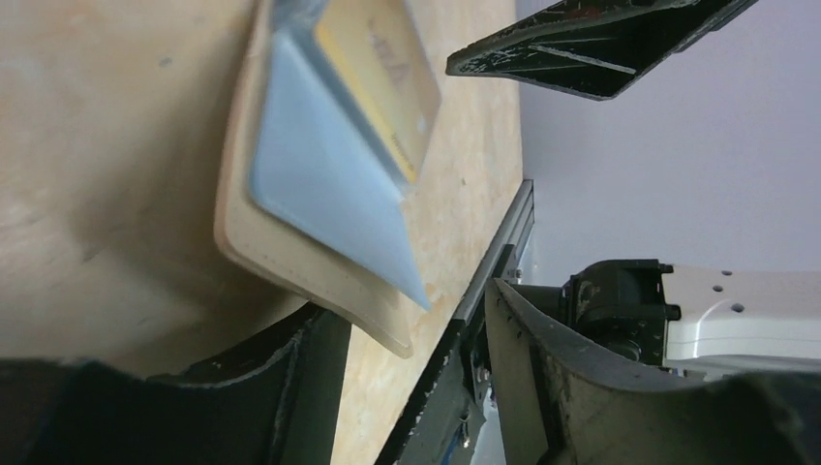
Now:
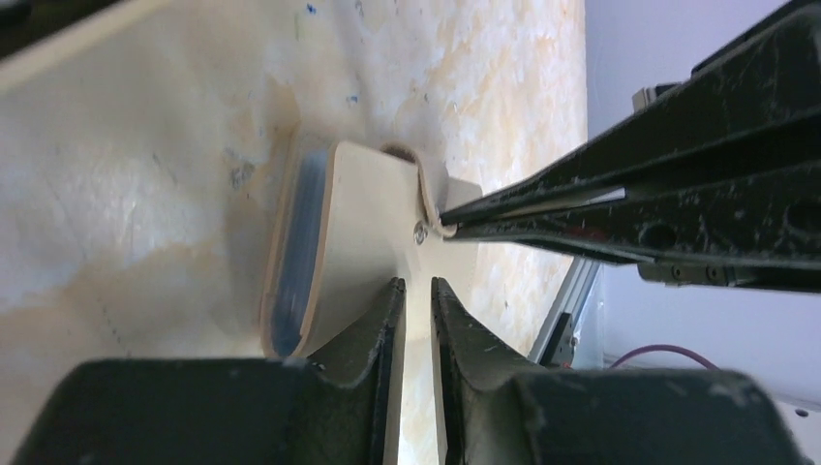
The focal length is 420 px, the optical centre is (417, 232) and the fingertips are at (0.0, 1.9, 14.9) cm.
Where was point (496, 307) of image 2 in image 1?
[455, 175]
